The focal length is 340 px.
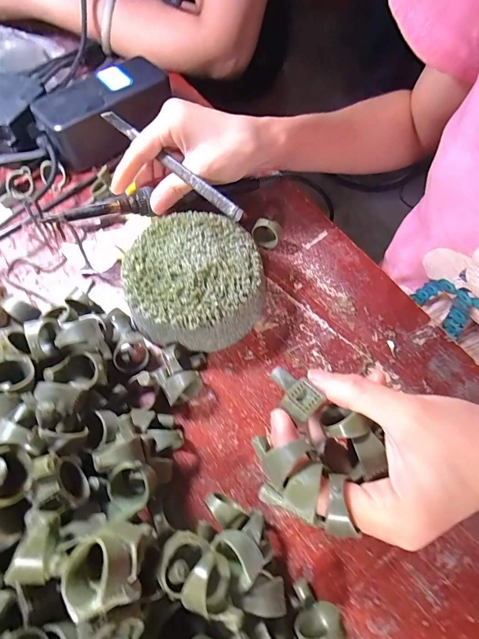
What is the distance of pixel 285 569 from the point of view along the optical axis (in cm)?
19.8

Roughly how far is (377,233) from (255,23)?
106.1cm

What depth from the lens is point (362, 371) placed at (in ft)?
0.83

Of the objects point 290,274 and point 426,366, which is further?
point 290,274

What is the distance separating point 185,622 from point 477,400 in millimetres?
233

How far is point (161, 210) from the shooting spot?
0.27m

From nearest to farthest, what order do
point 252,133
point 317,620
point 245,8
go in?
point 317,620, point 252,133, point 245,8

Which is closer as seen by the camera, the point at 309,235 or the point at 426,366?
the point at 426,366

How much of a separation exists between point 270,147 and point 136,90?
0.17 meters

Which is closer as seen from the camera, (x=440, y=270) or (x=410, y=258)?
(x=440, y=270)

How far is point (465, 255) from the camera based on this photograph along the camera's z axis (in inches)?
7.48

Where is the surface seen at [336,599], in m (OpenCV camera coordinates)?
(0.056, 0.161, 0.192)

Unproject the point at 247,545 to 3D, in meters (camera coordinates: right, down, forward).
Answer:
(0.005, 0.121, 0.180)

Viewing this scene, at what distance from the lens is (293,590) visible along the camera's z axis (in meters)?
0.19

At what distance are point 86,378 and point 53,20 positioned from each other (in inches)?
18.26

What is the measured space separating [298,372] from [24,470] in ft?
0.58

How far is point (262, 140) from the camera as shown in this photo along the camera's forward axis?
0.25 metres

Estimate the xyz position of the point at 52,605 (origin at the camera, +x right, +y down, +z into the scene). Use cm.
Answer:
(-8.1, 12.4, 14.6)

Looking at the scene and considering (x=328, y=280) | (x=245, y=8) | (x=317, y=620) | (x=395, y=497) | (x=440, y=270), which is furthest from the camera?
(x=245, y=8)

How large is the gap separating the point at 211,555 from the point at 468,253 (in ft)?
0.70

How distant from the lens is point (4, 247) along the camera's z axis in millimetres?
303

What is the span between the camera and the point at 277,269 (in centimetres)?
29.5

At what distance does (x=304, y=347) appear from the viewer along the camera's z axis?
26.2 centimetres
